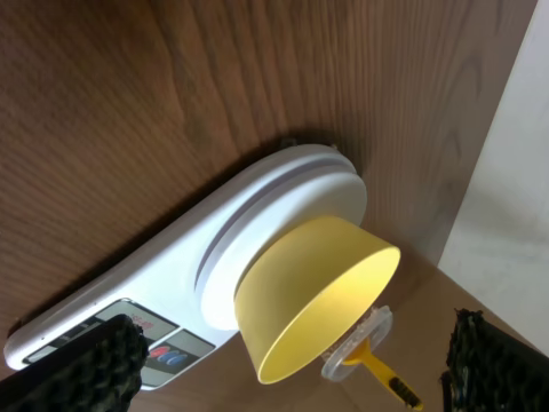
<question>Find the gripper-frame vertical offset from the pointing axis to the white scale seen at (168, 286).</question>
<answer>Down by 55 mm</answer>
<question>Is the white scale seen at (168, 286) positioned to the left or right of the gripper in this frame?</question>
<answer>Left</answer>
